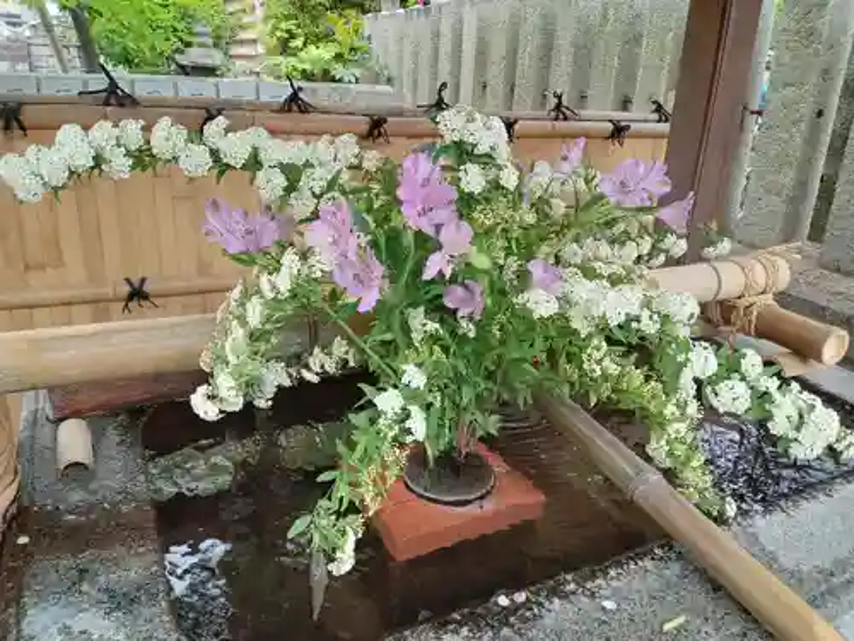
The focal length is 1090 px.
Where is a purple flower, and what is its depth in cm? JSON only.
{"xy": [426, 194], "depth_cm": 111.8}
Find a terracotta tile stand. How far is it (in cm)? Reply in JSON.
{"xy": [455, 523], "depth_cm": 138.9}
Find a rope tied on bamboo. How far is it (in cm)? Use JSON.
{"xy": [738, 313], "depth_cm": 177.9}
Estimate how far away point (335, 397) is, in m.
1.85
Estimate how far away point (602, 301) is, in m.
1.21
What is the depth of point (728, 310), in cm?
179.8
